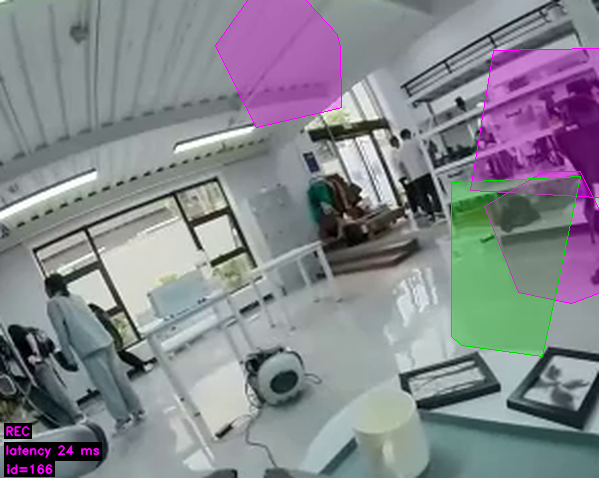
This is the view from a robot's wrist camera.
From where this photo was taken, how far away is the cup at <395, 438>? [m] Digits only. 0.29
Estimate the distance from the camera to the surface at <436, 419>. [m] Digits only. 0.39
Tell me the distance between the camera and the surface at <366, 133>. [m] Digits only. 6.23
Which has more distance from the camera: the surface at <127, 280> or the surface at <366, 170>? surface at <366, 170>
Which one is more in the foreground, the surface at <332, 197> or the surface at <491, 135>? surface at <491, 135>
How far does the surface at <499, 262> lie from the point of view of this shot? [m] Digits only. 2.83
